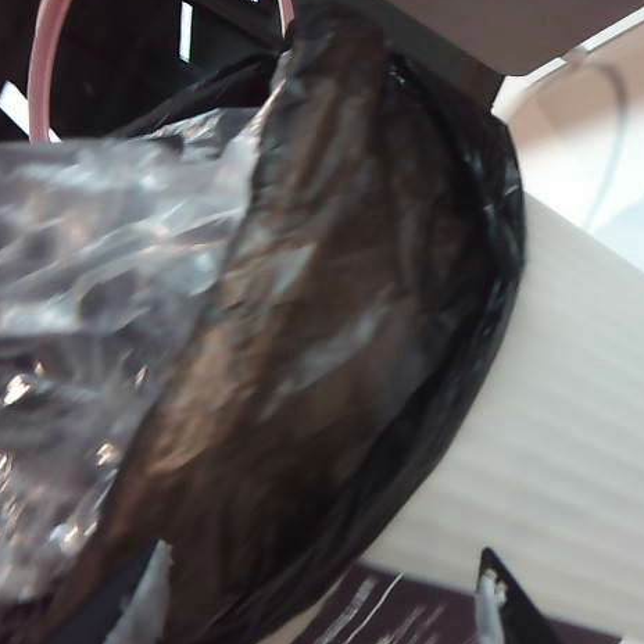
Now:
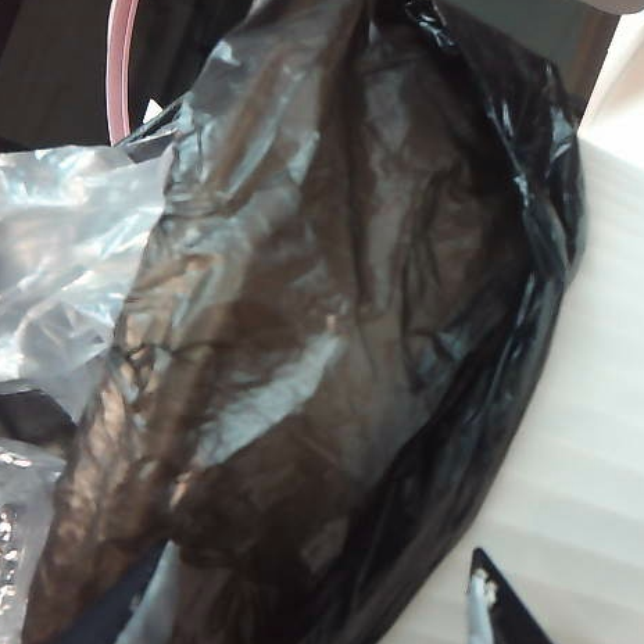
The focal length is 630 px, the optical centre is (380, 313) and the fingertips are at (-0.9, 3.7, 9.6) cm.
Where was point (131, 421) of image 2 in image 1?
[234, 357]
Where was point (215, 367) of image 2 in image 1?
[297, 322]
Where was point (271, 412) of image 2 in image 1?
[341, 355]
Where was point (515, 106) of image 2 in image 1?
[483, 154]
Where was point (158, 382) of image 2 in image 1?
[258, 329]
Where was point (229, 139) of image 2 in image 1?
[307, 155]
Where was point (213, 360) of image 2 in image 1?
[296, 317]
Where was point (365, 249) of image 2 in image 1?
[396, 245]
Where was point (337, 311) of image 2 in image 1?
[384, 287]
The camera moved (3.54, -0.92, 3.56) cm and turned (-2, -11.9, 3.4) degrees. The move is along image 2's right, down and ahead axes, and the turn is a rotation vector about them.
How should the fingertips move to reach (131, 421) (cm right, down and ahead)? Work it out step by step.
In image 1: (234, 357)
Lens distortion: small
Corrected for the turn = (234, 357) rotated by (2, 11.9, -3.4) degrees = (370, 339)
Parallax in x = 370 - 131 = 239 px
Pixels from centre = 370 - 380 = -10 px
Depth = (focal length · move right - pixels from centre · move ahead) / parallax = (630 · 3.54 - (-10) · 3.56) / 239 = (2230.2 - (-35.6)) / 239 = 2265.8 / 239 = 9.5 cm
Right of the camera = (x - centre x) · depth / focal length = (131 - 380) · 9.5 / 630 = -3.8 cm
Down from the camera = (y - centre y) · depth / focal length = (421 - 313) · 9.5 / 630 = 1.6 cm
Offset = (right, down, depth) - fingertips = (-3.8, 1.6, 9.5) - (-0.9, 3.7, 9.6) = (-2.9, -2.1, -0.1) cm
If I closed now, would that point be between the fingertips? maybe
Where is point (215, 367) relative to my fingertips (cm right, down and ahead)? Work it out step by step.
In image 1: (297, 322)
Lens distortion: small
Corrected for the turn = (297, 322) rotated by (2, 11.9, -3.4) degrees = (428, 301)
Parallax in x = 428 - 215 = 213 px
Pixels from centre = 428 - 380 = 48 px
Depth = (focal length · move right - pixels from centre · move ahead) / parallax = (630 · 3.54 - 48 · 3.56) / 213 = (2230.2 - 170.88) / 213 = 2059.32 / 213 = 9.7 cm
Right of the camera = (x - centre x) · depth / focal length = (215 - 380) · 9.7 / 630 = -2.5 cm
Down from the camera = (y - centre y) · depth / focal length = (367 - 313) · 9.7 / 630 = 0.8 cm
Offset = (right, down, depth) - fingertips = (-2.5, 0.8, 9.7) - (-0.9, 3.7, 9.6) = (-1.6, -2.9, 0.1) cm
If I closed now, would that point be between the fingertips? no
